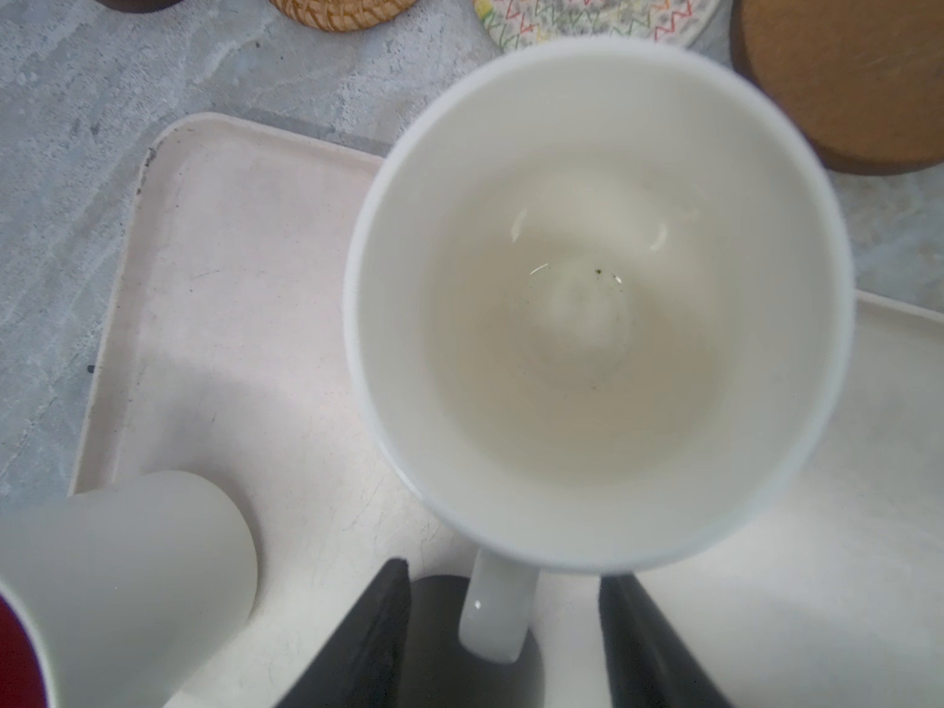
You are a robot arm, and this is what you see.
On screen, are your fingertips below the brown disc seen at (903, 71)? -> yes
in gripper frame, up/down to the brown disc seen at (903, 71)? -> 10.3 cm up
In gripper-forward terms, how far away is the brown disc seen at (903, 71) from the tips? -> 10.2 cm
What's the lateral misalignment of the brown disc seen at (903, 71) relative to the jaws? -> 13.9 cm to the right
